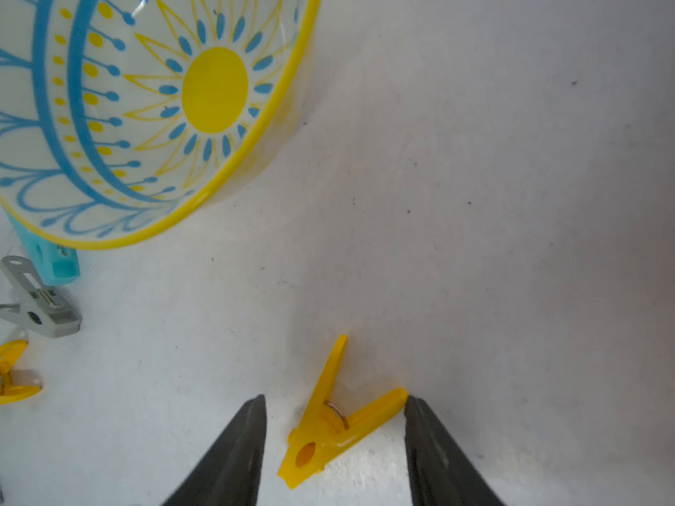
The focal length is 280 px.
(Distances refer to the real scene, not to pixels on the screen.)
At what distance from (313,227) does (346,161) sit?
27 mm

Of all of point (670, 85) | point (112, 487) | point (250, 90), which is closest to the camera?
point (670, 85)

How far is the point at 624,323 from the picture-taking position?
0.09 metres

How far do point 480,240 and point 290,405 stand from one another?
95mm

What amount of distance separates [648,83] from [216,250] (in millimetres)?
159

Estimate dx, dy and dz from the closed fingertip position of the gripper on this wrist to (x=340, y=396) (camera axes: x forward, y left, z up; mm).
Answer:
(17, -1, -2)

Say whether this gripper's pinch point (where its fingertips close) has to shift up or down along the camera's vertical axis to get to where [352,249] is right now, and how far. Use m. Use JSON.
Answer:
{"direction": "up", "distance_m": 0.052}

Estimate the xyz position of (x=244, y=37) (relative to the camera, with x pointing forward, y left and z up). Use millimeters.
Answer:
(118, 39, 84)

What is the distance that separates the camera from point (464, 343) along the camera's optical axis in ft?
0.33

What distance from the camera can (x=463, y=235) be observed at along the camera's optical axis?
9.9cm

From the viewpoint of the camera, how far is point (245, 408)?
0.09 metres

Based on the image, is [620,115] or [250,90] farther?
[250,90]

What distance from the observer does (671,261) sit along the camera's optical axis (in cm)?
8.3

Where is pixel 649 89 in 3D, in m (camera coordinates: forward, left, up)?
(0.084, -0.092, 0.045)

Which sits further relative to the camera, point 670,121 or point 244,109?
point 244,109

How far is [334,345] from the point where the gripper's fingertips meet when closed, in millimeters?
23

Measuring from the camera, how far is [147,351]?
0.455ft

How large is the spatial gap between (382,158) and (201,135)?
8.0 centimetres

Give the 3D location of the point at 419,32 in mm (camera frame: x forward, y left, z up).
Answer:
(101, -29, 74)

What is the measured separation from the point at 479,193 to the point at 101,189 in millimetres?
134

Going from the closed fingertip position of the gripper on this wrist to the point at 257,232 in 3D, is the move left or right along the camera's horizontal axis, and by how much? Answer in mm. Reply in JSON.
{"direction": "left", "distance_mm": 35}

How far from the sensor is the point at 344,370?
4.38 inches

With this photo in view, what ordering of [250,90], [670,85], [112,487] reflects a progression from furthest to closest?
[112,487], [250,90], [670,85]

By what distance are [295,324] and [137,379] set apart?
92 mm

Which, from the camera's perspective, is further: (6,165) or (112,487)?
(112,487)

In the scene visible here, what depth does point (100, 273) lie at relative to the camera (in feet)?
0.48

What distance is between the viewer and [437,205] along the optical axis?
0.331 ft
